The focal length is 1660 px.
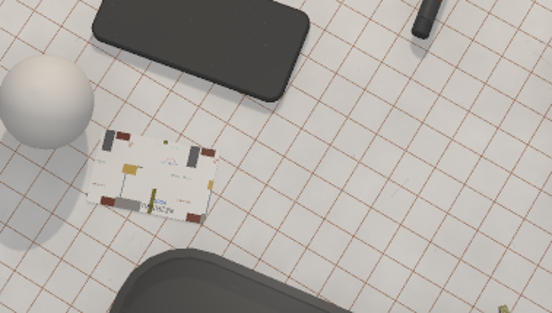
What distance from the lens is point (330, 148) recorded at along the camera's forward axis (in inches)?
46.14

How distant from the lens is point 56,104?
1124 millimetres

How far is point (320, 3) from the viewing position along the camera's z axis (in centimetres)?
119.9

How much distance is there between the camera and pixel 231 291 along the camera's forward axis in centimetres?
114.7

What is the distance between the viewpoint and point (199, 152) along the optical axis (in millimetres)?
1175

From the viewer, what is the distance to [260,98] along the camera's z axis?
117.8 cm
